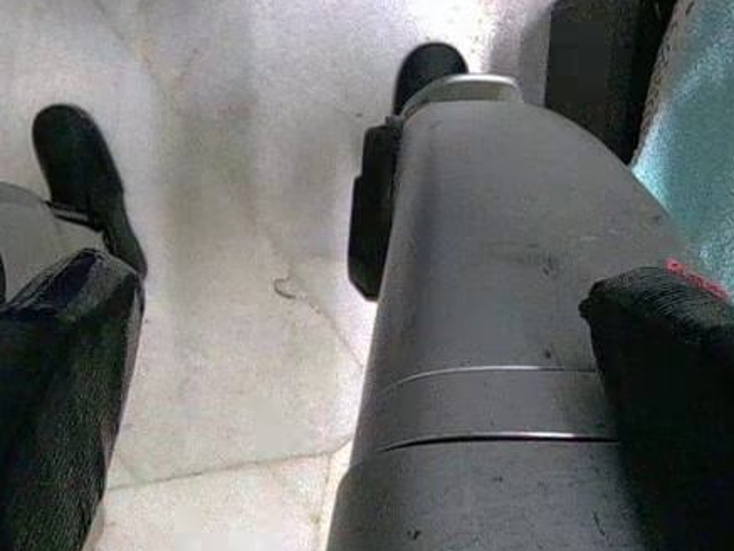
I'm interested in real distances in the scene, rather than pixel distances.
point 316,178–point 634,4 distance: 29.5 centimetres.
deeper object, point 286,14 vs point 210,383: Point 210,383.
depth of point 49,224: 40.1 centimetres.
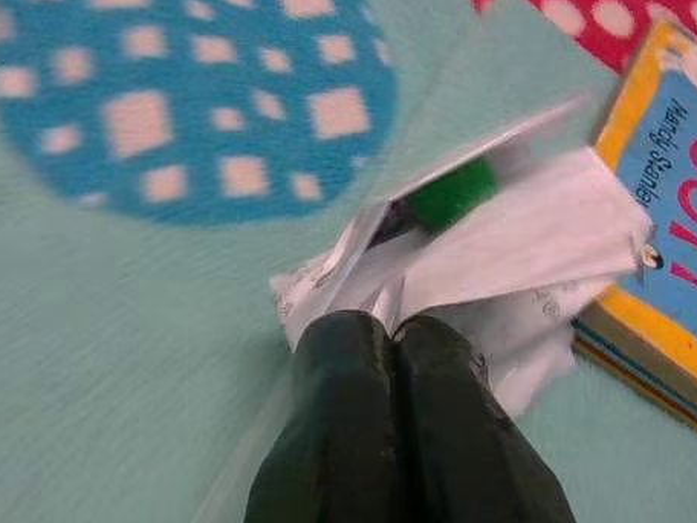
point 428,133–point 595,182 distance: 7.6 centimetres.
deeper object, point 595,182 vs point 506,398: Point 506,398.
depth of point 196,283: 15.3 centimetres.
